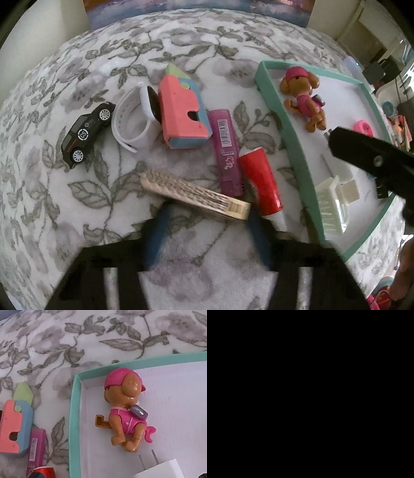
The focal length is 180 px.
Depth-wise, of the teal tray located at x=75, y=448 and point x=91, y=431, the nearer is the teal tray located at x=75, y=448.
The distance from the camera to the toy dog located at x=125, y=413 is 15.8 centimetres.
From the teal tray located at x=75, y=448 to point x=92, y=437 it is 2.8 centimetres.
